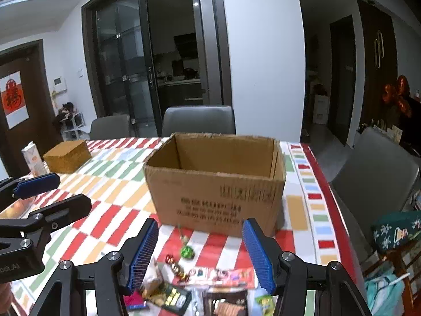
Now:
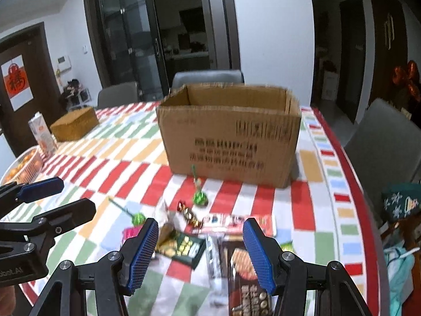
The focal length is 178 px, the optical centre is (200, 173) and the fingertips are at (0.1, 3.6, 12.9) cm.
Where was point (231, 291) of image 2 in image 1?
out of view
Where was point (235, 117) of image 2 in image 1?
[219, 182]
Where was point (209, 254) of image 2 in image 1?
[195, 305]
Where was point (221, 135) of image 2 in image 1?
[206, 196]
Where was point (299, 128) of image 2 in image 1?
[283, 185]
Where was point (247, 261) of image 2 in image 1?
[228, 312]
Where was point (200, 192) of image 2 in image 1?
[187, 247]
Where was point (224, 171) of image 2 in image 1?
[210, 226]
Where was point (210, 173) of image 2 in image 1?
[197, 226]
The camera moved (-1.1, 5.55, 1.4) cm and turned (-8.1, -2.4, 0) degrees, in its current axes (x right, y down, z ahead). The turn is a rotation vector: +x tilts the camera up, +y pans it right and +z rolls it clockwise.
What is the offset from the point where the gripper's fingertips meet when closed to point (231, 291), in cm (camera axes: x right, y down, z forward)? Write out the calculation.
Match in image 1: out of view, so can't triangulate
Depth by eye ≈ 17.8 cm
Right of the camera ≈ 3.7 cm
Down from the camera ≈ 14.2 cm
Offset = (right, down, depth) − fingertips = (3.7, 14.2, 17.8) − (0.1, 3.6, 12.9) = (3.6, 10.6, 4.9) cm
Between the fingers? no
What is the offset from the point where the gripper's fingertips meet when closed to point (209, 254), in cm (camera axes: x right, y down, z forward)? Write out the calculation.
Match in image 1: (195, 305)
Lens distortion: too large to triangulate
Depth by eye ≈ 21.9 cm
Right of the camera ≈ 1.2 cm
Down from the camera ≈ 10.7 cm
Offset = (right, down, depth) − fingertips = (1.2, 10.7, 21.9) − (0.1, 3.6, 12.9) = (1.1, 7.1, 9.0) cm
Between the fingers? no
